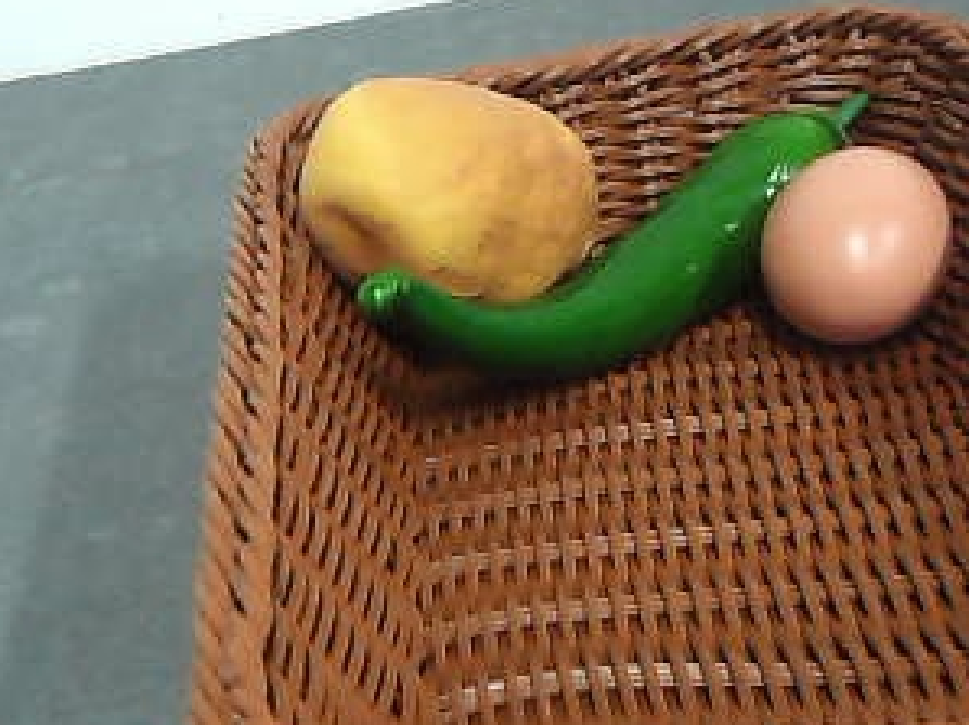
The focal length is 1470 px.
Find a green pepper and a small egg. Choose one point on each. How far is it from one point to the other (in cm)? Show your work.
Green pepper: at (635, 281), depth: about 36.8 cm
Small egg: at (853, 238), depth: about 34.6 cm
Offset in the image plane: about 4.6 cm
Depth offset = 36.8 - 34.6 = 2.2 cm
Total distance = sqrt(offset in the image plane^2 + depth offset^2) = sqrt(4.6^2 + 2.2^2) = 5.1 cm
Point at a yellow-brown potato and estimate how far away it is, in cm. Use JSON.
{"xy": [450, 183], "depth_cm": 34.5}
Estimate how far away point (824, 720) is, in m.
0.271
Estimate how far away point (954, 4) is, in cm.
58.1
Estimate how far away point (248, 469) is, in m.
0.272
